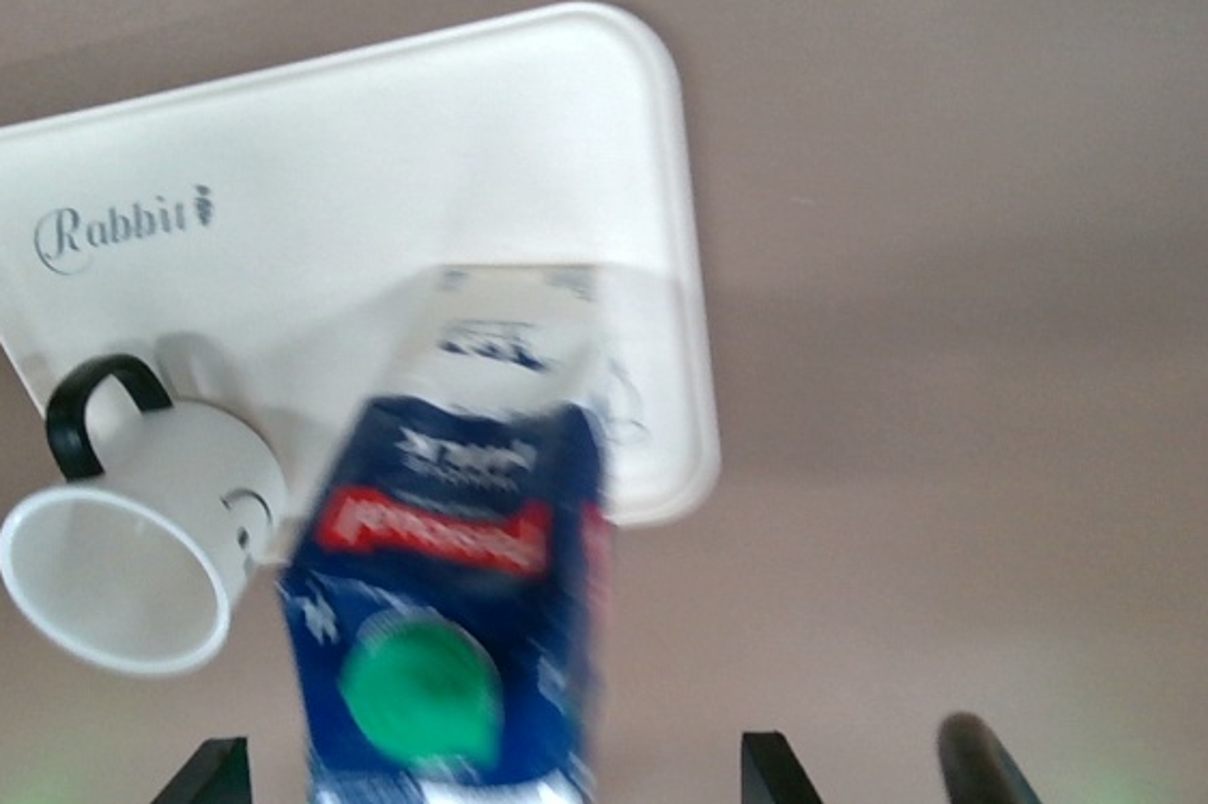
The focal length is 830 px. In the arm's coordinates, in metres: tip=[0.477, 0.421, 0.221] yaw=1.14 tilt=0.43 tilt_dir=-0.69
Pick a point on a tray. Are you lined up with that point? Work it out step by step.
Tray: at (355, 164)
Going straight down, the gripper lands at: (507, 689)
Error right in the image ≈ -0.087 m
Error up in the image ≈ 0.066 m
Image right, in the arm's axes = (cos(yaw), sin(yaw)) = (cos(1.14), sin(1.14)) = (0.418, 0.909)
Image up, in the arm's axes = (-sin(yaw), cos(yaw)) = (-0.909, 0.418)
Move = error right × image right + error up × image up = -0.087 × (0.418, 0.909) + 0.066 × (-0.909, 0.418) = (-0.096, -0.051) m
Goal = tip + move = (0.477, 0.421) + (-0.096, -0.051) = (0.381, 0.370) m
Length of the move = √((-0.096)² + (-0.051)²) = 0.109 m
Lined up (within 0.02 m)? 0.109 ≥ 0.02, so no
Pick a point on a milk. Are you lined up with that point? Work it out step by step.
Milk: at (450, 613)
Going straight down, the gripper lands at: (507, 689)
Error right in the image ≈ -0.014 m
Error up in the image ≈ 0.011 m
Image right, in the arm's axes = (cos(yaw), sin(yaw)) = (cos(1.14), sin(1.14)) = (0.418, 0.909)
Image up, in the arm's axes = (-sin(yaw), cos(yaw)) = (-0.909, 0.418)
Move = error right × image right + error up × image up = -0.014 × (0.418, 0.909) + 0.011 × (-0.909, 0.418) = (-0.016, -0.008) m
Goal = tip + move = (0.477, 0.421) + (-0.016, -0.008) = (0.461, 0.413) m
Length of the move = √((-0.016)² + (-0.008)²) = 0.018 m
Lined up (within 0.02 m)? 0.018 < 0.02, so yes
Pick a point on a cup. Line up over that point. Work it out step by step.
Cup: at (125, 549)
Going straight down, the gripper lands at: (507, 689)
Error right in the image ≈ -0.192 m
Error up in the image ≈ -0.086 m, after correcting for the viewing angle (in raw pixels, the point is above the landing spot)
Image right, in the arm's axes = (cos(yaw), sin(yaw)) = (cos(1.14), sin(1.14)) = (0.418, 0.909)
Image up, in the arm's axes = (-sin(yaw), cos(yaw)) = (-0.909, 0.418)
Move = error right × image right + error up × image up = -0.192 × (0.418, 0.909) + (-0.086) × (-0.909, 0.418) = (-0.002, -0.210) m
Goal = tip + move = (0.477, 0.421) + (-0.002, -0.210) = (0.475, 0.211) m
Length of the move = √((-0.002)² + (-0.210)²) = 0.210 m
Lined up before the move (within 0.02 m)? 0.210 ≥ 0.02, so no
